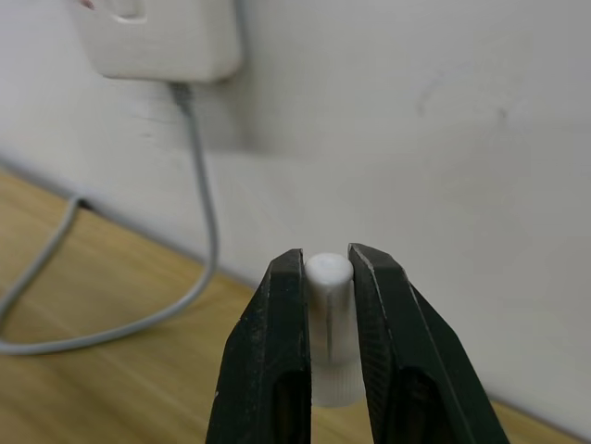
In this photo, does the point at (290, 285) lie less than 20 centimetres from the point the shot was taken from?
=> yes
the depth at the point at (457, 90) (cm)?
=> That's 14.5 centimetres.
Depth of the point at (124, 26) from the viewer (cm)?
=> About 15.3 centimetres.
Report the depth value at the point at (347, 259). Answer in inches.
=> Estimated at 4.0 inches.
